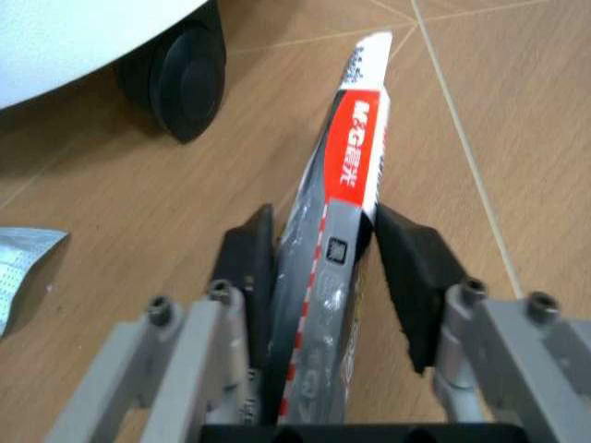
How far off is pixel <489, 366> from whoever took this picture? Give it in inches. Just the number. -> 2.8
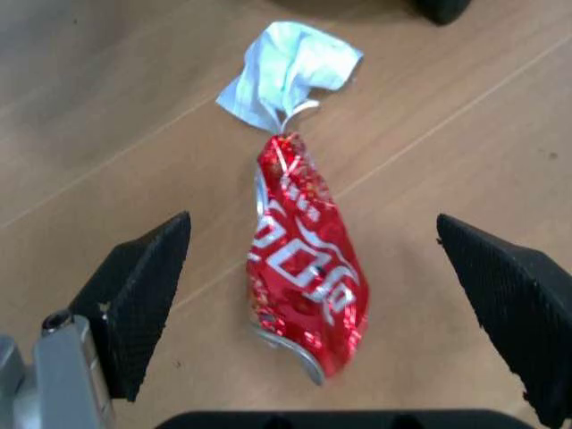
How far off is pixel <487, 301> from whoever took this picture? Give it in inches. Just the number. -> 3.7
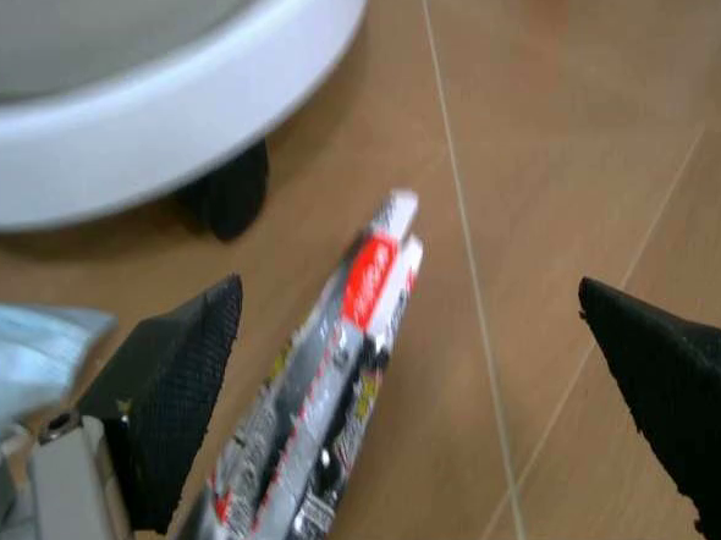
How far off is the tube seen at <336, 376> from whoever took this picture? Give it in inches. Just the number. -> 8.1
